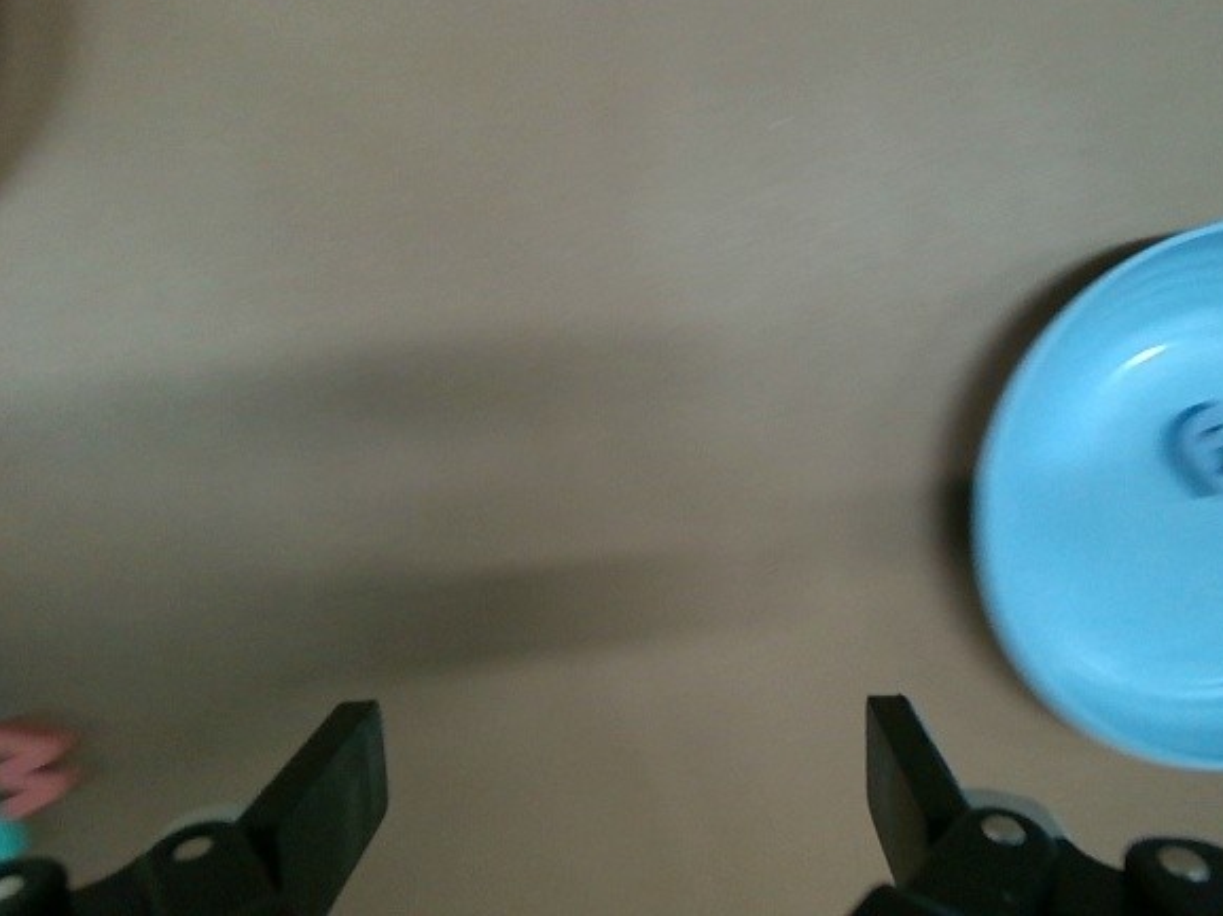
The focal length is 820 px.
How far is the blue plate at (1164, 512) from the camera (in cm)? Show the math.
True size ≈ 18.7 cm
Edge pixels: (1164, 242), (1164, 760)
Size in the image = 760 - 242 = 518 px
Depth = focal length * true size / size in the image = 820 * 18.7 / 518 = 29.6 cm
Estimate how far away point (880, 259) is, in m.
0.294
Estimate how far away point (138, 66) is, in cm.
27.4
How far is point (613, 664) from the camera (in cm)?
30.8
